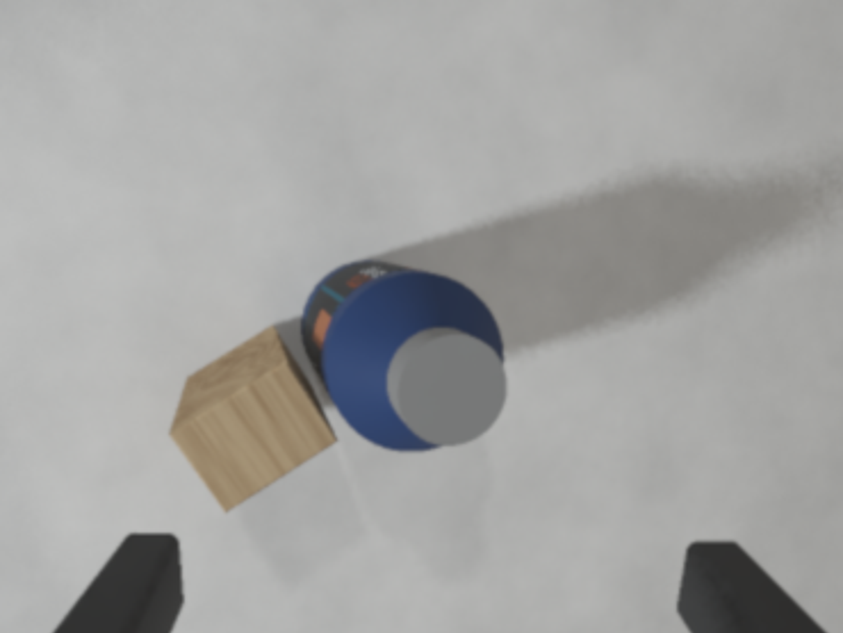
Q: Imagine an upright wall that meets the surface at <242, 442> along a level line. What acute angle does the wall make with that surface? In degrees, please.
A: 90
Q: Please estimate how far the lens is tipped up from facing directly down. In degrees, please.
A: 17
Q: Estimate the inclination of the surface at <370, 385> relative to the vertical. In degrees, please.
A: 34
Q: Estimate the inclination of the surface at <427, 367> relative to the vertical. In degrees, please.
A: 90
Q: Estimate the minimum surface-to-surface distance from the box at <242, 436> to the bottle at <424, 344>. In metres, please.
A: 0.005
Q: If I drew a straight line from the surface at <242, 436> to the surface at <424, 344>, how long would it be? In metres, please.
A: 0.068
